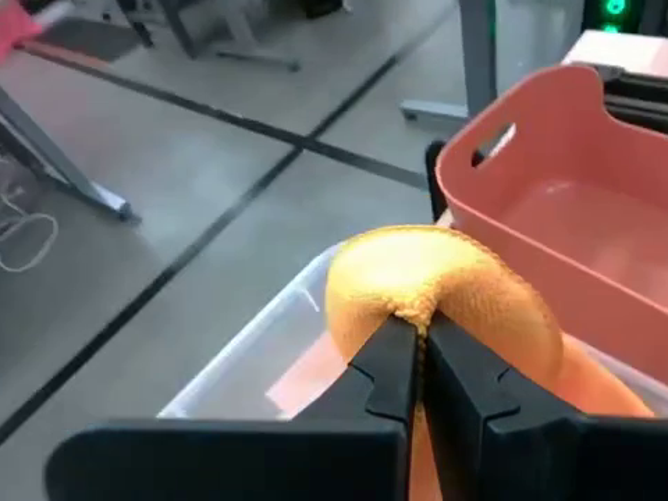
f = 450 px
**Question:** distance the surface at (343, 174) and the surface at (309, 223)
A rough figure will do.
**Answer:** My estimate is 28cm.

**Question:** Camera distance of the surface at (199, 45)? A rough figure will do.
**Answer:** Around 314cm.

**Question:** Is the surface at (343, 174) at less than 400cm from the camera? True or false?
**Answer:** True

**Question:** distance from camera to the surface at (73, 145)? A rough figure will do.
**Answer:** The camera is 270cm from the surface at (73, 145).

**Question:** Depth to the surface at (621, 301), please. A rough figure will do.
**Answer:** I'd estimate 23cm.

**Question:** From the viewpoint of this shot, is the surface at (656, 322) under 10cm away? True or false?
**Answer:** False

